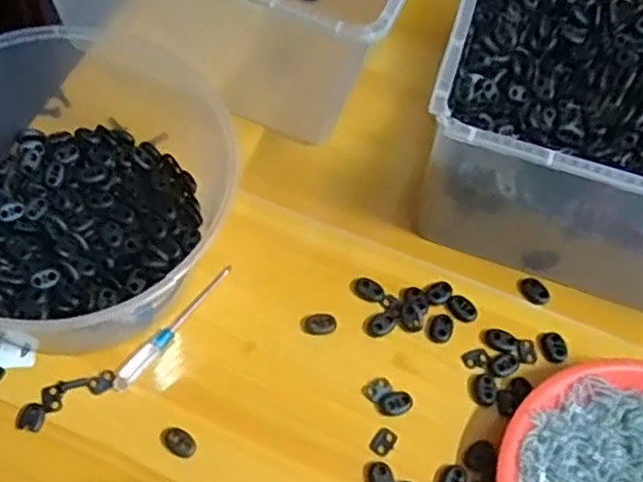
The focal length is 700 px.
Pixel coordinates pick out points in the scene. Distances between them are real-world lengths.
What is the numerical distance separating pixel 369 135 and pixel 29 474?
378 millimetres

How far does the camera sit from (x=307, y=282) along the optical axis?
51.9cm

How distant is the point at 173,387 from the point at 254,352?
2.45 inches

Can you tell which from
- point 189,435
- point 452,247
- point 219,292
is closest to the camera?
point 189,435

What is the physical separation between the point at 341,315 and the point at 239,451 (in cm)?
12.1

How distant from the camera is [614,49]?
2.012 feet

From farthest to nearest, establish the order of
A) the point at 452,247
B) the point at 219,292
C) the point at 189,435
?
the point at 452,247
the point at 219,292
the point at 189,435

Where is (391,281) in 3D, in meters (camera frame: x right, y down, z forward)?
(0.050, 0.031, 0.527)

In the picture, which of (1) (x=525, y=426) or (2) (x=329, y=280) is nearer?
(1) (x=525, y=426)

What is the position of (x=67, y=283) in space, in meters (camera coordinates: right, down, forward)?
(-0.170, 0.028, 0.448)

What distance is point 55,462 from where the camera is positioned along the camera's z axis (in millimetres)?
418

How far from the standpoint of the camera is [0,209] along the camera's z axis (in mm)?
469

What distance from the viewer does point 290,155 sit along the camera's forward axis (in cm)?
58.3

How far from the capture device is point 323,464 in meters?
0.454

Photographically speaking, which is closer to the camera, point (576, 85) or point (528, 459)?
point (528, 459)

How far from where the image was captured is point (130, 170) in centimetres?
52.6

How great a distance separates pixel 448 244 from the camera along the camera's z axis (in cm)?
56.2

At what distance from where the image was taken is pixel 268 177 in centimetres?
56.2

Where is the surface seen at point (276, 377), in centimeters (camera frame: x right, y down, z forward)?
(-3.2, 9.5, 48.1)

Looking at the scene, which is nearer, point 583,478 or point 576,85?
point 583,478

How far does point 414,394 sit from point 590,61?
319mm

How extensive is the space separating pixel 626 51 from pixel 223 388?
0.423 m

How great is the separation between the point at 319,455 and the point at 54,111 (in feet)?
1.153
